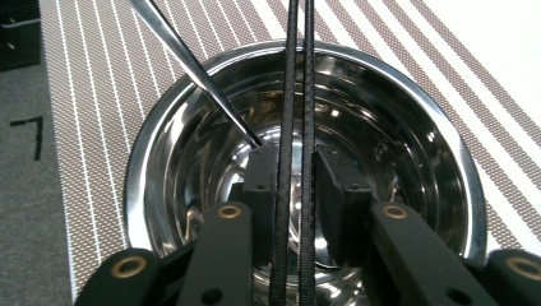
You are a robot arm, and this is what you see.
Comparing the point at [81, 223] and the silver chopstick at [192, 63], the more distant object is the point at [81, 223].
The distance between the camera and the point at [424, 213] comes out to 12.2 centimetres.
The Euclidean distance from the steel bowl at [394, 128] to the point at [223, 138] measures 8.5 centimetres.
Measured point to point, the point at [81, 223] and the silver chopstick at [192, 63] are 10.4 centimetres apart.
